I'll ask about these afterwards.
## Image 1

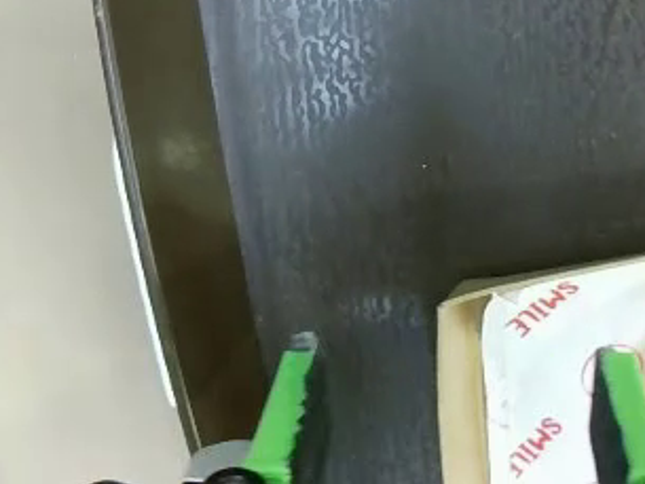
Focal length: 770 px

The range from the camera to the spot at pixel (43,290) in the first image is 17 inches.
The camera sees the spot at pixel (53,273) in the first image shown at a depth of 17 inches.
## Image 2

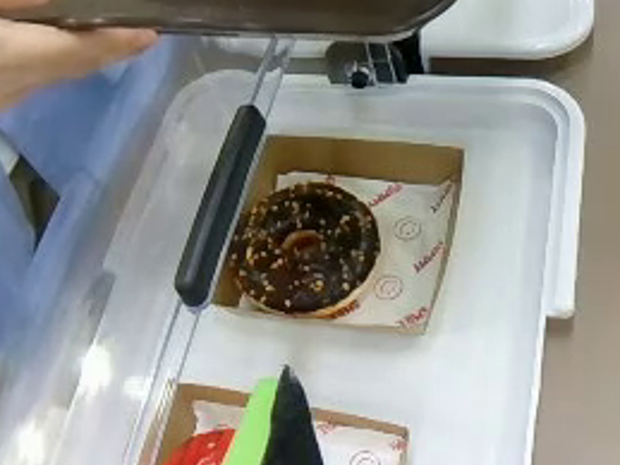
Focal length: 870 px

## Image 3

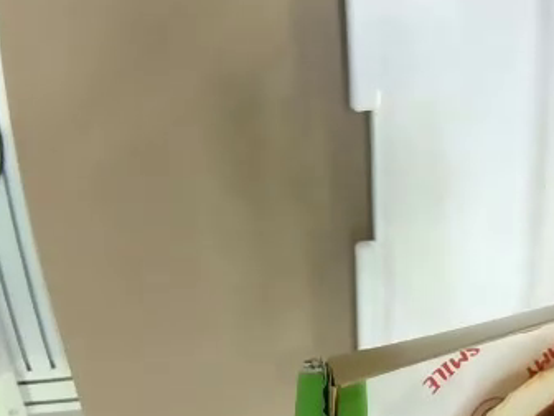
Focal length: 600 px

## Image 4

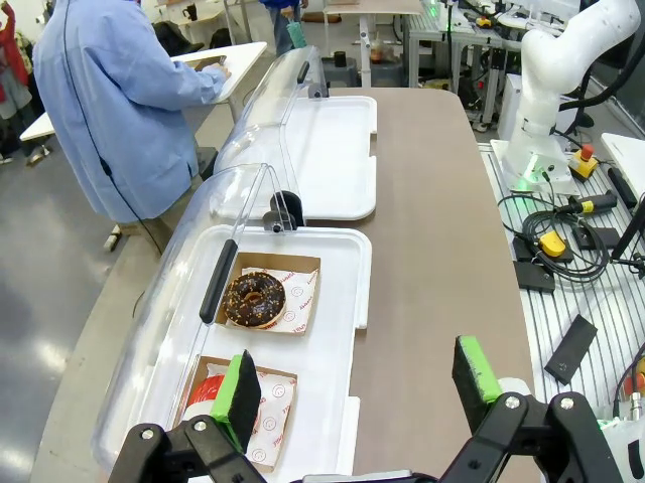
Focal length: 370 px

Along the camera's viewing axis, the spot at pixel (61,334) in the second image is 22 inches out.
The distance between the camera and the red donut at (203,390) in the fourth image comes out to 17 inches.
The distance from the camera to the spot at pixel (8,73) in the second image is 15 inches.
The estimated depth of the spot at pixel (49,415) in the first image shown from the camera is 18 inches.
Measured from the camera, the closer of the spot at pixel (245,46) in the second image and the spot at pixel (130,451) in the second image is the spot at pixel (130,451) in the second image.
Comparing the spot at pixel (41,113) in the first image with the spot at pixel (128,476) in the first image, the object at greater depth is the spot at pixel (128,476) in the first image.
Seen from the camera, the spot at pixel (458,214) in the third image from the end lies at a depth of 22 inches.
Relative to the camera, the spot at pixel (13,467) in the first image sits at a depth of 18 inches.
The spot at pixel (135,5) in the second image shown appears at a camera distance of 16 inches.
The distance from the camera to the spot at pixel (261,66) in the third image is 16 inches.
